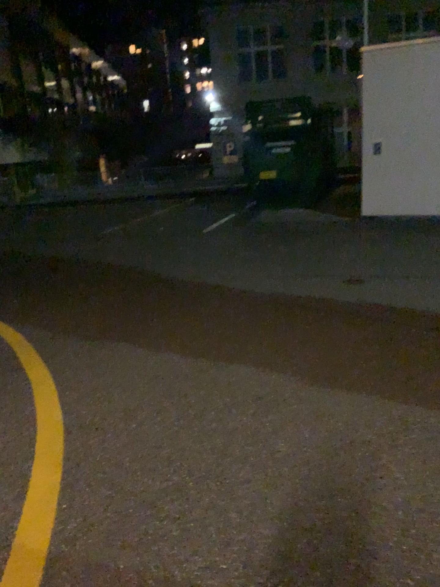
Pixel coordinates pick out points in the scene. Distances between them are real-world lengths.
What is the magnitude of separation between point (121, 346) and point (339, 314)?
2117 mm

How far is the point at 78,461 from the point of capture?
2625 millimetres

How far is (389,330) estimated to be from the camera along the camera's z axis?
168 inches

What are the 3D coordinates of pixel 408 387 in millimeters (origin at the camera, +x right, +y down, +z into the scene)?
(1239, 659, 3207)

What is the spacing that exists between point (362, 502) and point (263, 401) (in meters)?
1.08

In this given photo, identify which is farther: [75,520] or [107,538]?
[75,520]

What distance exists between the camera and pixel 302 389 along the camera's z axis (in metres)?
3.28

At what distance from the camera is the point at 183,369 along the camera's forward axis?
12.3 feet

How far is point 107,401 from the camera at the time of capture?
10.8 ft

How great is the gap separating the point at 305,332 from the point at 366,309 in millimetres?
873

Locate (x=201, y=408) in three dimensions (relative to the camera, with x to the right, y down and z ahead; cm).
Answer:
(-11, 77, 312)

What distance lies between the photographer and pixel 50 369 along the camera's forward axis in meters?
3.95

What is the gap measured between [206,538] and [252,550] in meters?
0.20

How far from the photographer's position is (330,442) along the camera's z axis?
8.64 ft

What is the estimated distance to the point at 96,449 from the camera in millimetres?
2721

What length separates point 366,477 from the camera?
232 cm

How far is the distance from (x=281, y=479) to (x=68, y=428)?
137 cm

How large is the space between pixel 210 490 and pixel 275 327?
7.80 feet

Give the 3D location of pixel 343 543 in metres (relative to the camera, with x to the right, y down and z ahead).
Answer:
(0.49, 1.01, 1.93)
